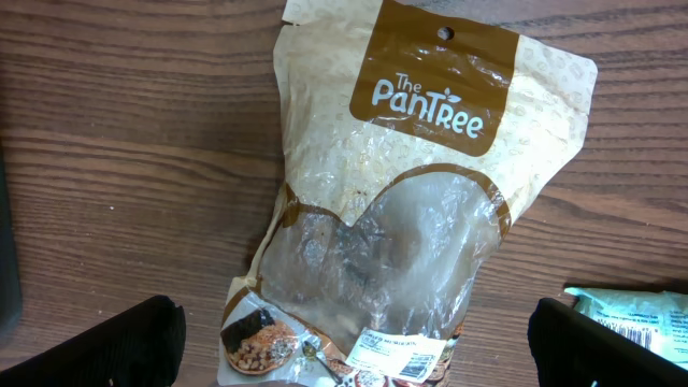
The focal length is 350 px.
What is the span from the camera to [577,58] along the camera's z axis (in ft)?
0.564

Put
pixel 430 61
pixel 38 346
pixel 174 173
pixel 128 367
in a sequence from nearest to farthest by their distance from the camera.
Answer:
pixel 128 367 → pixel 430 61 → pixel 174 173 → pixel 38 346

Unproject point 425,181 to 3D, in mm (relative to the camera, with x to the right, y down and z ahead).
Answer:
(38, -7, 168)

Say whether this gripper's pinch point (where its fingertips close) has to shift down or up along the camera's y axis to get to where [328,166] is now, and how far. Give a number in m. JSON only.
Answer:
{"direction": "up", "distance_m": 0.047}

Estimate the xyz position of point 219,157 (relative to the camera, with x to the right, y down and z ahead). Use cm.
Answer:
(-7.3, -2.1, 20.0)

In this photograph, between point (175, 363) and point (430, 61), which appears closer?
point (175, 363)

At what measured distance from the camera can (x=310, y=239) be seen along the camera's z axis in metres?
0.174

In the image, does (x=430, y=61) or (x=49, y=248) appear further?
(x=49, y=248)

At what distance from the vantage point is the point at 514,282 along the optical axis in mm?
215

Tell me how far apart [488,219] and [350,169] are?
7.6cm

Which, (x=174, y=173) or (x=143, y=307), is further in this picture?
(x=174, y=173)

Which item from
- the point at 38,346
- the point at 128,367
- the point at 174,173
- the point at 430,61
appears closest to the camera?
the point at 128,367

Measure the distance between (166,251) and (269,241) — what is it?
0.250 feet

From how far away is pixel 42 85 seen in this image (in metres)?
0.192

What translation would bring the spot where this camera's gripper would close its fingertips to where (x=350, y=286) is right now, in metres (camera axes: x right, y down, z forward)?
(0.003, 0.014, 0.085)

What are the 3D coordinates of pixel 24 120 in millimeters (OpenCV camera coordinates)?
(-186, -42, 198)

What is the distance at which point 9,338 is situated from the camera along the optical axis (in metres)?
0.246

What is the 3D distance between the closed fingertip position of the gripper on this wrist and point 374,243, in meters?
0.080

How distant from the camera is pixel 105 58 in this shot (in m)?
0.186

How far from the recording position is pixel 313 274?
18.1 centimetres

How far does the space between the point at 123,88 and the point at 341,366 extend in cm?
20.3

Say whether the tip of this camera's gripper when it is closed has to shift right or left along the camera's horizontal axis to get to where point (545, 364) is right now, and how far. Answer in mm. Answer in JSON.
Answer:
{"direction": "right", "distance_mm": 51}

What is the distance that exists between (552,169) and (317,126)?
11.9cm

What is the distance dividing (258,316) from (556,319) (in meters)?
0.163

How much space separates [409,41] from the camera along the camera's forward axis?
0.165 meters

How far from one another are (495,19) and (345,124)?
9.3 cm

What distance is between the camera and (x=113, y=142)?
7.87 inches
